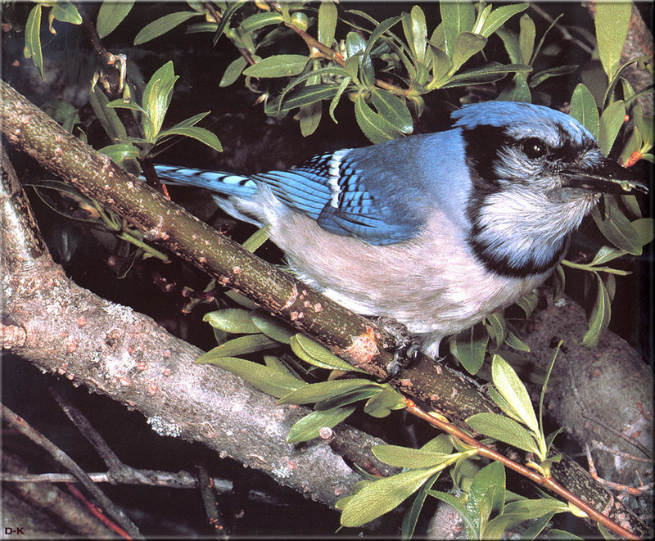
Operator: Any idea how far the blue jay at column 431, row 212 is from point column 86, row 327 in cm?
Robot: approx. 15.9 centimeters
Operator: Find the distance between point column 84, row 109 and point column 356, row 173. Measure in cm.
Robot: approx. 13.0 centimeters
Operator: What's the camera depth reading for the blue jay in cm?
Robot: approx. 39.2 centimeters
Operator: What's the depth of point column 86, row 327 in this frame in cm?
Robot: approx. 35.3 centimeters
